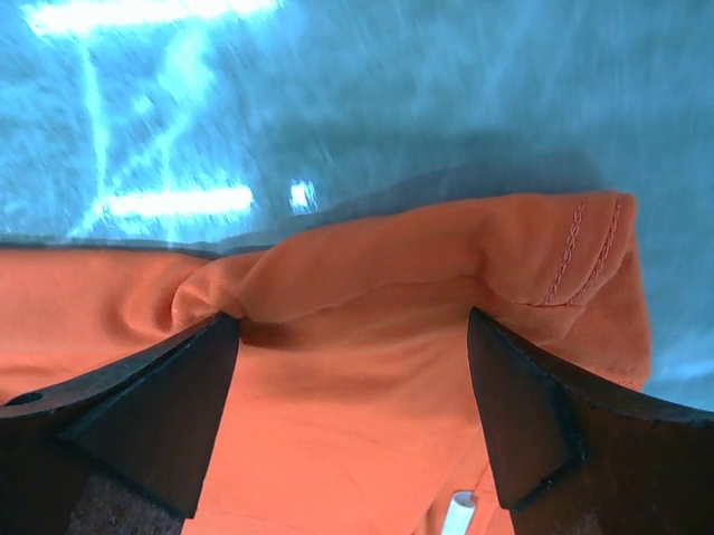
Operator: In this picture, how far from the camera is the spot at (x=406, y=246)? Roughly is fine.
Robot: It's 12cm away.
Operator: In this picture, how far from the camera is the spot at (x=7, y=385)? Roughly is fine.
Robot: It's 18cm away.
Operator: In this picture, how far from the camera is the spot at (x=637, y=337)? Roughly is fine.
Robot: It's 14cm away.
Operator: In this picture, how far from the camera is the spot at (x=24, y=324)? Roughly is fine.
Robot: It's 16cm away.
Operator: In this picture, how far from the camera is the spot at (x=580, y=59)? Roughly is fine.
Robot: It's 11cm away.
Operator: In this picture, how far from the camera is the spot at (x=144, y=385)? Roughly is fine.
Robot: It's 9cm away.
